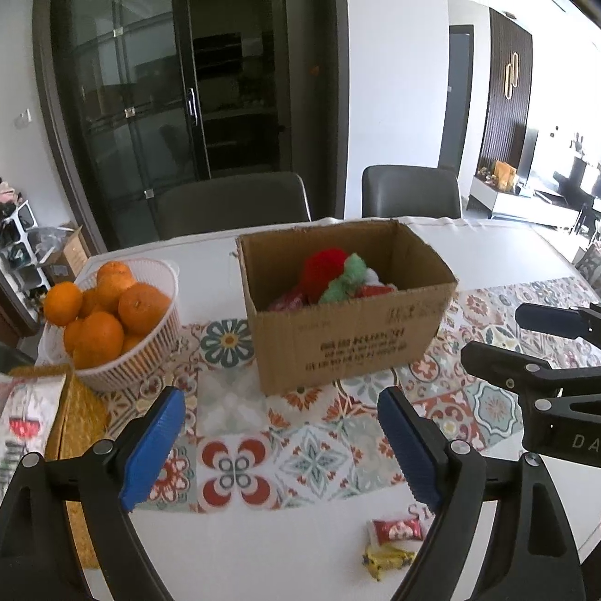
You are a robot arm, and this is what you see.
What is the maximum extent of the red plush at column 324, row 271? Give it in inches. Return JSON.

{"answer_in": 3.0}

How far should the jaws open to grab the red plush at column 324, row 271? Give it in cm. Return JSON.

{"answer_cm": 4.2}

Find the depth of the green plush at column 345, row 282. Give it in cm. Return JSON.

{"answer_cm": 31.9}

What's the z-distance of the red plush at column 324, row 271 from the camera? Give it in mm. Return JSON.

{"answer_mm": 335}

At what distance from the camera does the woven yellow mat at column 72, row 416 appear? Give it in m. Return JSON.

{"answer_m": 0.257}

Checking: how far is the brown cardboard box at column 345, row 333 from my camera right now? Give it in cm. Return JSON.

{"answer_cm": 28.9}

